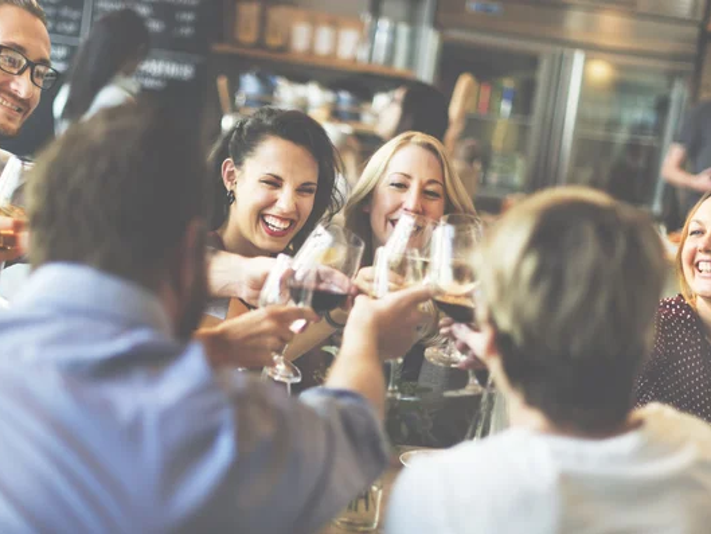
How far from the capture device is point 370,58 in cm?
528

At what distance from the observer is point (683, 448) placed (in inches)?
39.8

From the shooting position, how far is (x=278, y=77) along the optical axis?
206 inches

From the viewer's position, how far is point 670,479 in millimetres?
974

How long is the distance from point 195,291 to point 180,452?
0.61 ft

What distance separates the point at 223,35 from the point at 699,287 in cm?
374

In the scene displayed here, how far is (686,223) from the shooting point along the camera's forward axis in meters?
2.25

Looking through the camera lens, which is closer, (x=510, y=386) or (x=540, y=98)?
(x=510, y=386)

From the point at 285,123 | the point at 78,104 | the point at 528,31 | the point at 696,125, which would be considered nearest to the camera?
the point at 285,123

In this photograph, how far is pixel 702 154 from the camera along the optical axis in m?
4.35

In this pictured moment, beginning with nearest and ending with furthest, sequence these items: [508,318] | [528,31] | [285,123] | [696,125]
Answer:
[508,318] → [285,123] → [696,125] → [528,31]

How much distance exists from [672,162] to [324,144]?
8.91 ft

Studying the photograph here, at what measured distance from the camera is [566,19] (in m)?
5.16

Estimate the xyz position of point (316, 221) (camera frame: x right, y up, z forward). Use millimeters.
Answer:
(-100, 118, 2374)

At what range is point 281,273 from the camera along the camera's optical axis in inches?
54.2

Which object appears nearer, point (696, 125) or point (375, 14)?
point (696, 125)

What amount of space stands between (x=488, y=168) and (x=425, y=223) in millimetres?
3950

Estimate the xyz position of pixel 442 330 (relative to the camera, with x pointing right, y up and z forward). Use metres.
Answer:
(0.14, -0.10, 1.46)

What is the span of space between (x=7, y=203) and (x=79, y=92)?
1.71 metres

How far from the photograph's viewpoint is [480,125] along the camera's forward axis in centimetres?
563

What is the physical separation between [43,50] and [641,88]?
14.3 feet

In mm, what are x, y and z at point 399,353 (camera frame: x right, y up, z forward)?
(59, -115, 1232)

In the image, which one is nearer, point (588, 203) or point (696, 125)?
point (588, 203)
